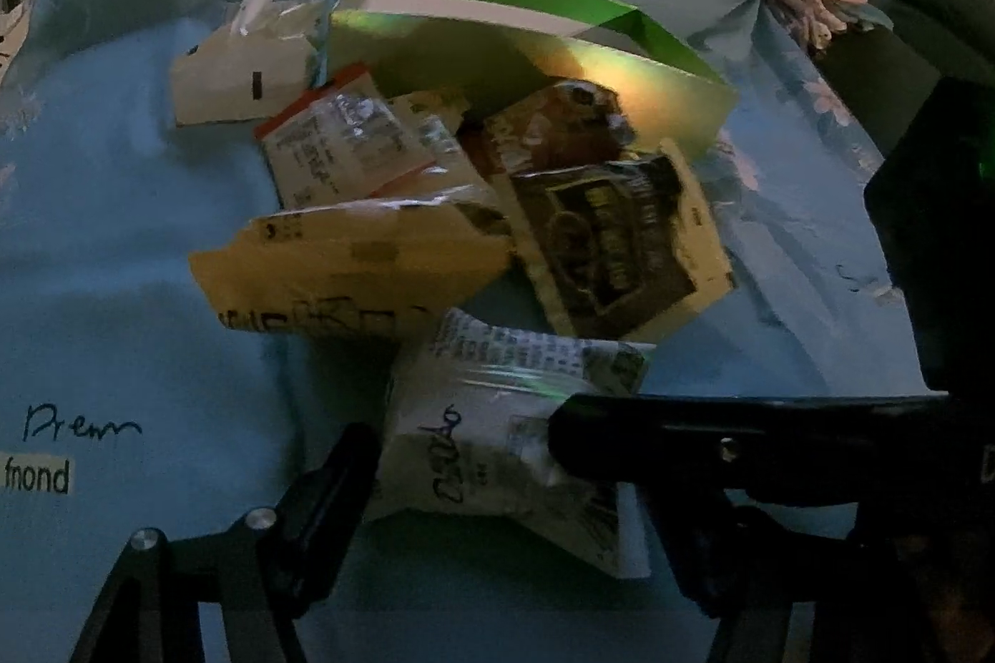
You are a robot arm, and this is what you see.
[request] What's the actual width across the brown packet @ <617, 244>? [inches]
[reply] Approximately 3.2 in.
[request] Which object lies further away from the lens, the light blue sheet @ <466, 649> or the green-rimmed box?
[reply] The green-rimmed box.
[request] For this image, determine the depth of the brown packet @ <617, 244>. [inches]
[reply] Approximately 7.0 in.
